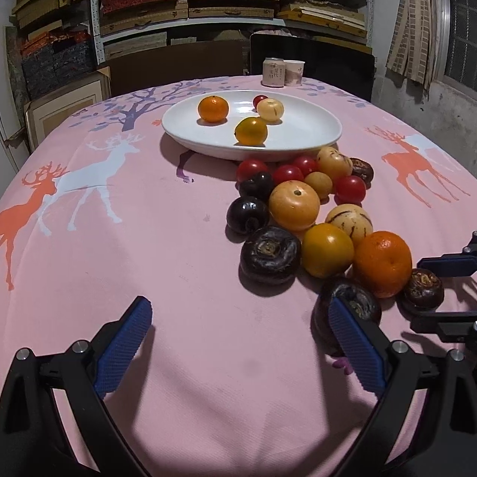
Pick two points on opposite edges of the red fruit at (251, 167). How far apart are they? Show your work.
True size: about 2.9 cm
Endpoints: (236, 174), (264, 162)
Size in pixels = sqrt((264 - 236)^2 + (174 - 162)^2) = 30 px
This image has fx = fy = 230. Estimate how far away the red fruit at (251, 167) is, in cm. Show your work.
Depth = focal length * true size / size in pixels = 230 * 2.9 / 30 = 22.2 cm
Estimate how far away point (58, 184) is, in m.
0.23
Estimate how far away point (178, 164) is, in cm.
25.9
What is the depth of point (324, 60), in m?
1.14
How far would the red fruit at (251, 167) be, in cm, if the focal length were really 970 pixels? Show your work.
Depth = focal length * true size / size in pixels = 970 * 2.9 / 30 = 93.8 cm
